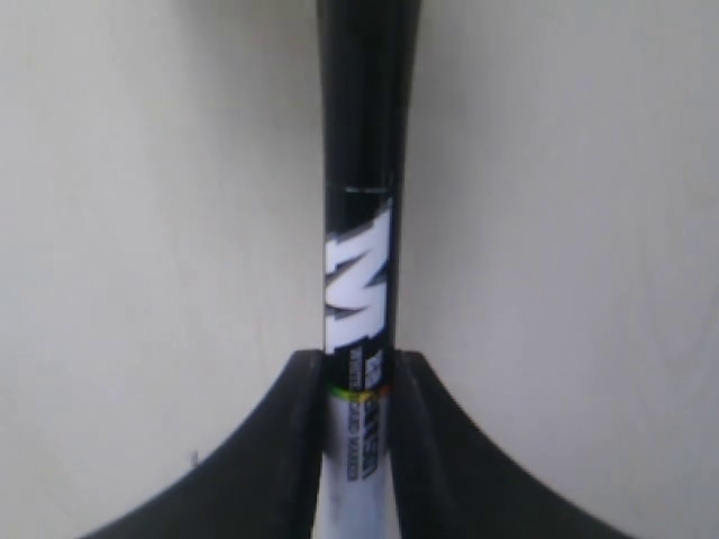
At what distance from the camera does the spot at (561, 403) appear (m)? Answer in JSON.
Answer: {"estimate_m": 0.159}
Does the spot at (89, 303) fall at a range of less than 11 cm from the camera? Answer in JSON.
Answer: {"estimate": false}
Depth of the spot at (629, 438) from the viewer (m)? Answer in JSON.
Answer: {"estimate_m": 0.164}
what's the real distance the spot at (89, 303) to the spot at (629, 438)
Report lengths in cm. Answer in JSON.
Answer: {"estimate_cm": 15.7}
